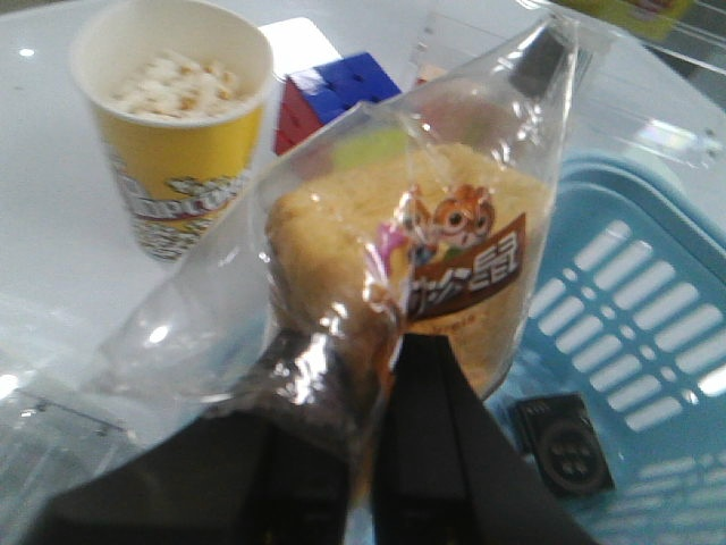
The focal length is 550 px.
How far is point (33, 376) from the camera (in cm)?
39.6
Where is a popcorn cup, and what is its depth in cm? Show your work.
Location: (179, 169)
Endpoints: (106, 147), (271, 82)
Size in pixels = sqrt((271 - 106)^2 + (147 - 82)^2) = 177 px
Physical size: about 11.0 cm
Distance = focal length * physical size / size in pixels = 550 * 11.0 / 177 = 34.2 cm
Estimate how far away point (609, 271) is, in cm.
39.2
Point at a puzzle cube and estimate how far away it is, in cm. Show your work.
Location: (319, 93)
Endpoints: (279, 117), (379, 65)
Size in pixels = sqrt((379 - 279)^2 + (117 - 65)^2) = 113 px
Physical size: about 10.3 cm
Distance = focal length * physical size / size in pixels = 550 * 10.3 / 113 = 50.1 cm
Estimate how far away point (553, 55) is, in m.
0.161
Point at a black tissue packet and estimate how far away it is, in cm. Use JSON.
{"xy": [556, 425], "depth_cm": 41.2}
